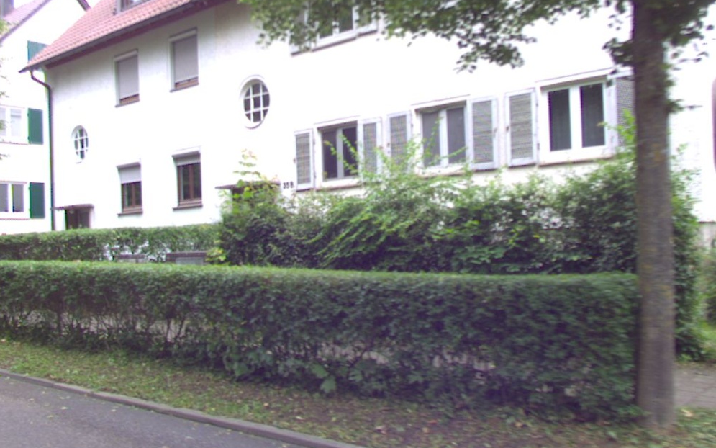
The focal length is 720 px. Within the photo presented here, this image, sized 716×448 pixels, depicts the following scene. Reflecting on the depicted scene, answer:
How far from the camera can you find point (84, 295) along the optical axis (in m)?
8.48

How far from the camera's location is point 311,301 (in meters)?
6.20

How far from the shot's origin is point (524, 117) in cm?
1181

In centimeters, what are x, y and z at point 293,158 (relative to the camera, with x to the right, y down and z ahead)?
(-135, -132, 1492)

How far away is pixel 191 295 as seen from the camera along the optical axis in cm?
712

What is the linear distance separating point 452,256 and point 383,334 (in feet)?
9.05

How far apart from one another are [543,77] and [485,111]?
1.09 m

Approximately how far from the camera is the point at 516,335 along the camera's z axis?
575cm

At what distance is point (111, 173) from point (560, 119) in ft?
40.5

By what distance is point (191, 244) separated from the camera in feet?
49.5

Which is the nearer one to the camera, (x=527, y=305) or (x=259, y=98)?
(x=527, y=305)

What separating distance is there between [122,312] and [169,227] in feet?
31.3

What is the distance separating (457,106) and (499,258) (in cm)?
469

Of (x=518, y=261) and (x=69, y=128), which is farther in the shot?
(x=69, y=128)

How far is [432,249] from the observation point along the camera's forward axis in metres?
9.18

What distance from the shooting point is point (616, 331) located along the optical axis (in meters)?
4.71

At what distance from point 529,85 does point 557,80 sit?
442mm

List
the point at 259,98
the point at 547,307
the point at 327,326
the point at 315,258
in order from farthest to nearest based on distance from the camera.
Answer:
the point at 259,98, the point at 315,258, the point at 327,326, the point at 547,307

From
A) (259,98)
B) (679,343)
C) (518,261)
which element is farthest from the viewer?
(259,98)

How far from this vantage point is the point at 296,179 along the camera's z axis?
14.8 metres

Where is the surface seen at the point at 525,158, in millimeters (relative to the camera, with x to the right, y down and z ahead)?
(2697, -1027, 11788)

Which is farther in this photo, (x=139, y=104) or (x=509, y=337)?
(x=139, y=104)

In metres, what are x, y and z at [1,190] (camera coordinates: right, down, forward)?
(-15.83, -1.44, 31.06)
